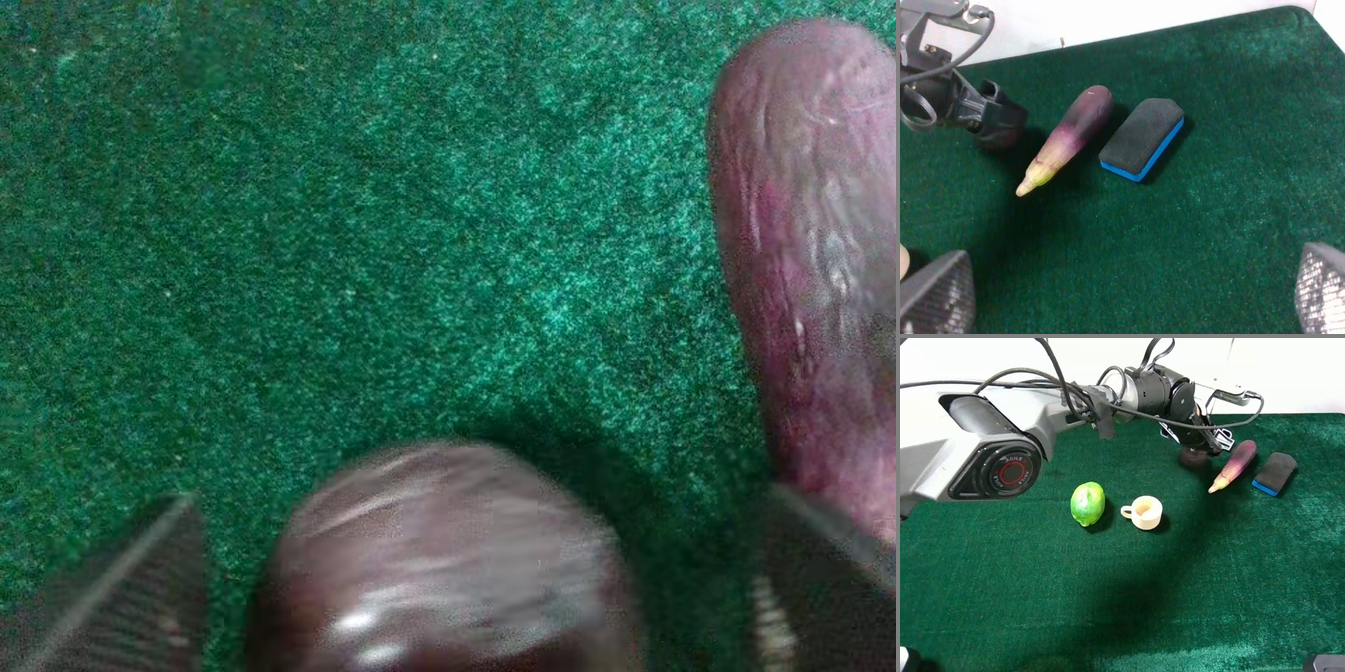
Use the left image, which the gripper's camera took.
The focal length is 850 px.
- State the lateral offset of the ball at x=448, y=539 with respect to the gripper tips. (Unit: mm) A rough figure will do. Answer in JSON. Use signs: + is right.
- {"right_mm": -4}
- How far is the ball at x=448, y=539 from the tool's pointing line, up or down, in the wrist camera image in mm? A rough figure will do. Answer in JSON. Use signs: + is up.
- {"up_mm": 5}
- What depth would a depth sensor at the camera report for the ball at x=448, y=539 in mm? A rough figure will do. Answer in JSON.
- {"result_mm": 118}
